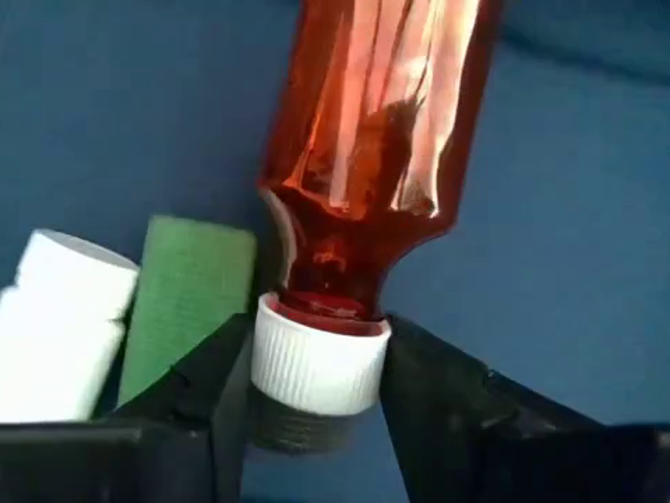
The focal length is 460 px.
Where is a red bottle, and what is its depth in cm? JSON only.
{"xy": [369, 148], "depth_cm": 8.6}
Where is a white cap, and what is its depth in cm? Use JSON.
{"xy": [316, 365], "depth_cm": 8.8}
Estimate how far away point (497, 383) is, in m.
0.070
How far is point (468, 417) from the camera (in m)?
0.064
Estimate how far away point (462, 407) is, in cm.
6.5
